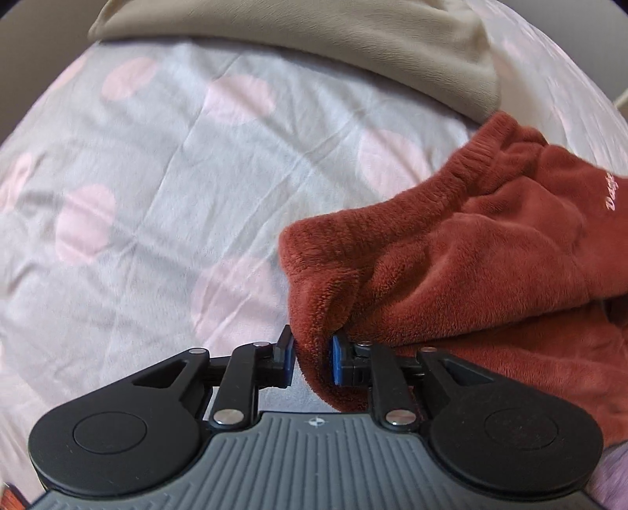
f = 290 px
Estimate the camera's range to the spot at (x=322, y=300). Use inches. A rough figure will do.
about 5 inches

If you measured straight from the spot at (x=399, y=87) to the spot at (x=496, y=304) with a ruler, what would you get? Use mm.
about 243 millimetres

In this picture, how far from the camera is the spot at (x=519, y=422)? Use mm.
about 49 millimetres

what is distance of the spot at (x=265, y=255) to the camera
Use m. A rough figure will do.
about 0.19 metres

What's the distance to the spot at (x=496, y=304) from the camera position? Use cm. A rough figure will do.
about 16 centimetres

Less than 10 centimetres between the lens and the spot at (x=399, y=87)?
no

